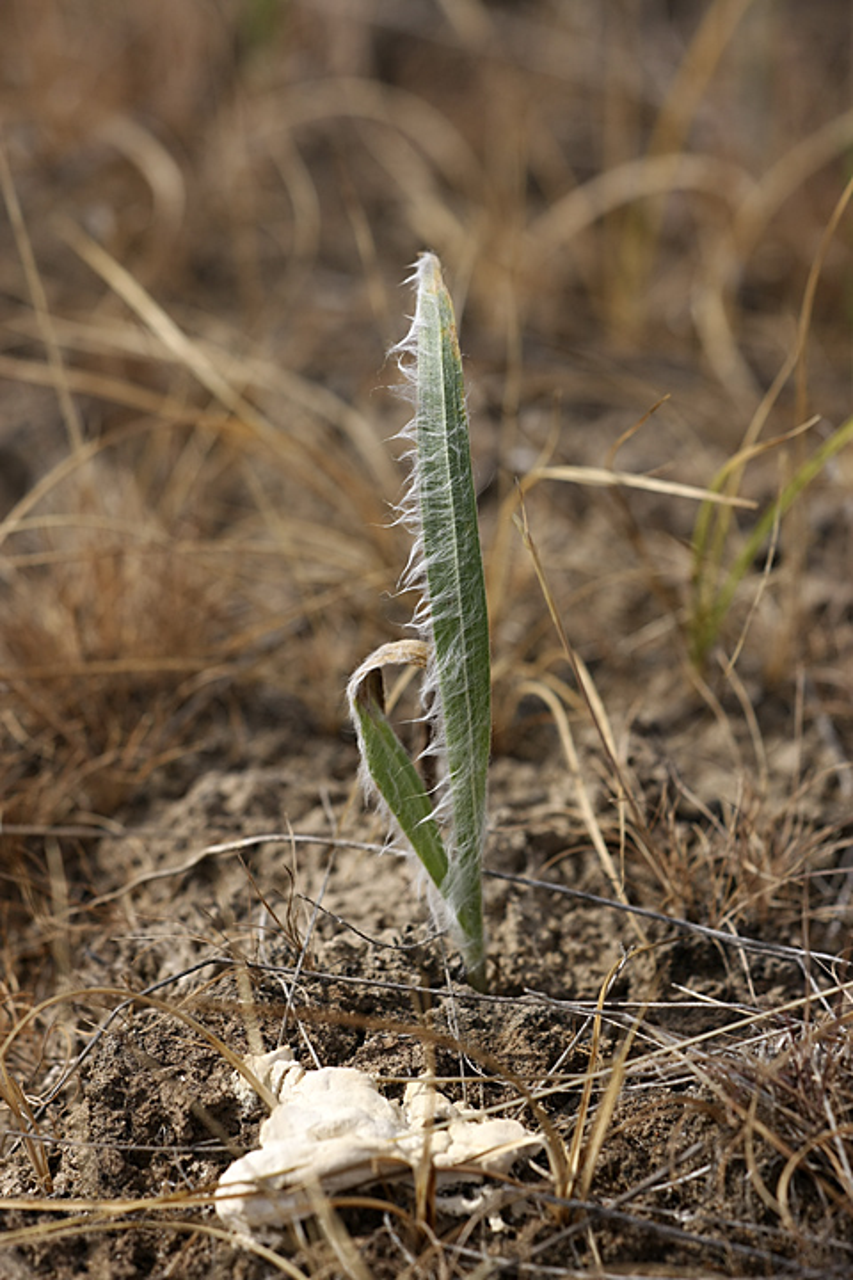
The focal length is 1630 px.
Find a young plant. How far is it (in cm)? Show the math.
Pixel: (438, 639)
Opposite edges: (432, 255), (475, 985)
Size in the image = sqrt((475 - 432)^2 + (985 - 255)^2) = 731 px
Real size ≈ 8.3 cm
Distance from the camera = focal length * real size / size in the image = 1630 * 8.3 / 731 = 18.5 cm
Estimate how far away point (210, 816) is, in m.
0.241
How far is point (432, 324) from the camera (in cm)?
17.9
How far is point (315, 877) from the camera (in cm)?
22.4
